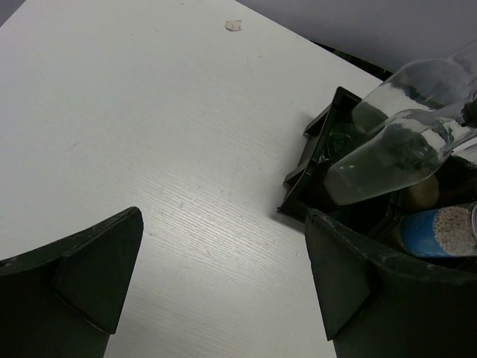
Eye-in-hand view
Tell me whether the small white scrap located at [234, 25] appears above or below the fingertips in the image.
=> above
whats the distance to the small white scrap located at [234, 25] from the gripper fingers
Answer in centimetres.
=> 42.6 centimeters
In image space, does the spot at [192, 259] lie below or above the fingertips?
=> below
